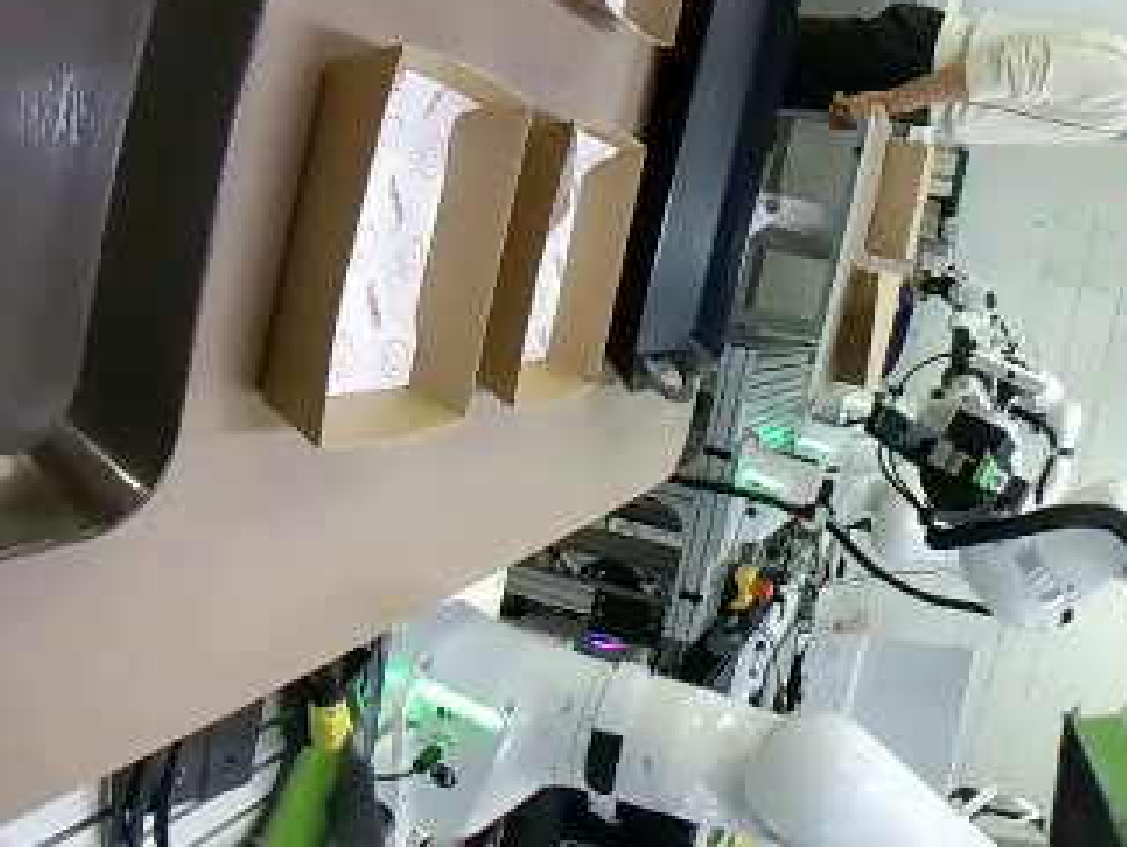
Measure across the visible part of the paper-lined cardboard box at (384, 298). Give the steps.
Actual size ≈ 16.2 cm
Endpoints: (354, 441), (436, 54)
Size in the image = √((436 − 354)² + (441 − 54)²) = 396 px
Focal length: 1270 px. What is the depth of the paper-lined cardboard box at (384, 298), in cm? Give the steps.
Depth = focal length × actual size ÷ size in the image = 1270 × 16.2 ÷ 396 = 52.0 cm
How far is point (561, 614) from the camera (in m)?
2.71
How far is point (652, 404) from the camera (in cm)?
105.7
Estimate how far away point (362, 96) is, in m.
0.43
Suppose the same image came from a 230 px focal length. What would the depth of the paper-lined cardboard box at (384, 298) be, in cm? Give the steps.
Depth = focal length × actual size ÷ size in the image = 230 × 16.2 ÷ 396 = 9.4 cm
